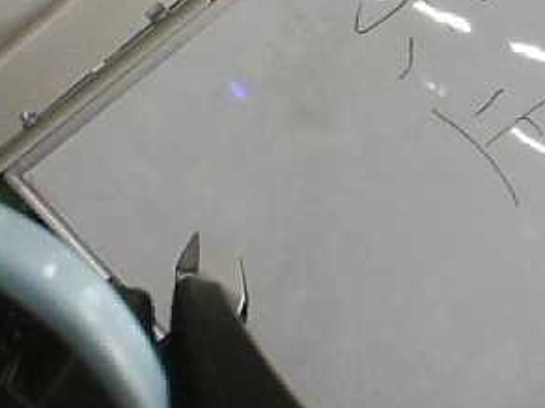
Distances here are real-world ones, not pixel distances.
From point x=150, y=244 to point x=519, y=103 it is 18.0 inches.
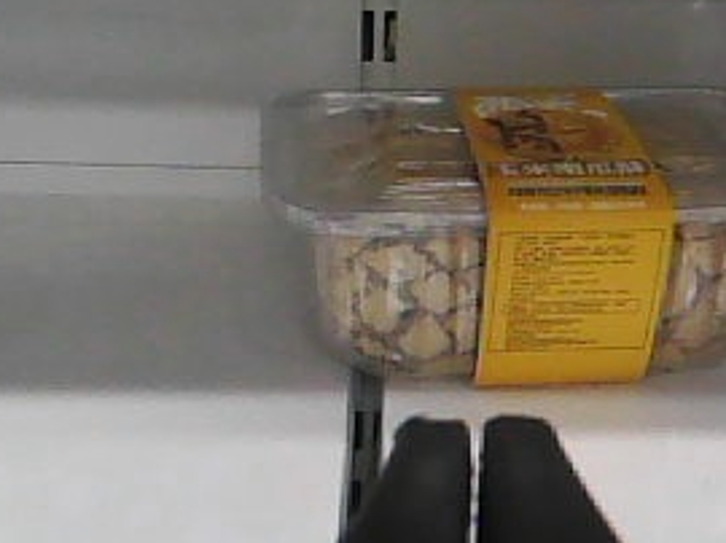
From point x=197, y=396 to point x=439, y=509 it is 18.8 inches.
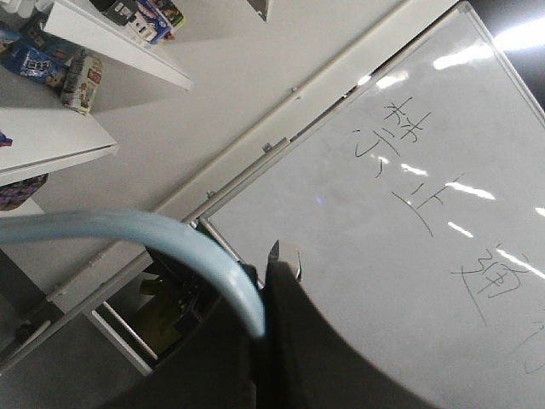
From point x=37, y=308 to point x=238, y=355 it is 62.8 inches.
